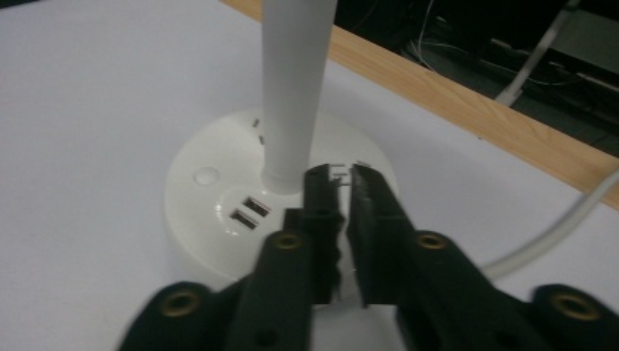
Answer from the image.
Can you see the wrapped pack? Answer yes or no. No
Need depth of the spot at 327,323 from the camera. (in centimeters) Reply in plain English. It's about 14.2 cm away.
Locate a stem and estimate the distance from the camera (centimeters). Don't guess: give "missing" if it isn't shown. 292,88, 11.0 cm
